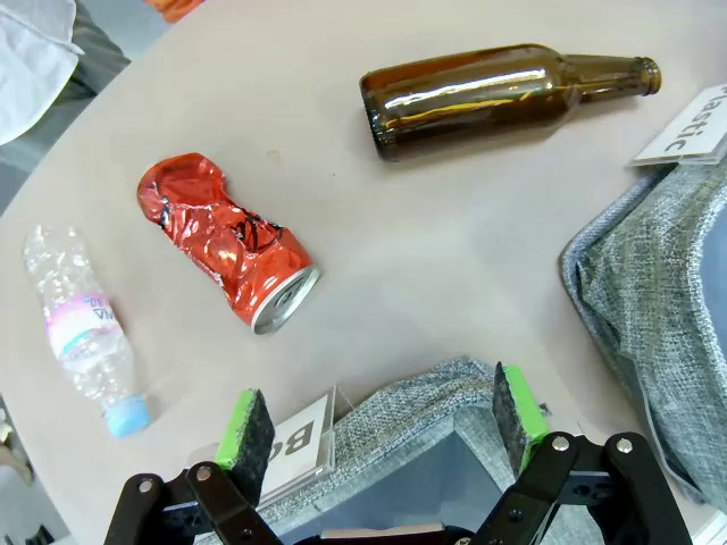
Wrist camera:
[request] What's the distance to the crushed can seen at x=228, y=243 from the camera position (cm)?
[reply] 21.6
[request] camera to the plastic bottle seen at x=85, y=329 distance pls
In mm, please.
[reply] 224
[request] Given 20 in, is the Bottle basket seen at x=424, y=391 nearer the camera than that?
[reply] Yep.
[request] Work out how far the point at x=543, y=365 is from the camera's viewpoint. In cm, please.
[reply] 22.8
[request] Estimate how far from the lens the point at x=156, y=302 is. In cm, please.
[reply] 26.7
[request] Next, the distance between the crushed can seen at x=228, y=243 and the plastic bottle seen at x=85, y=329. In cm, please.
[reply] 12.0
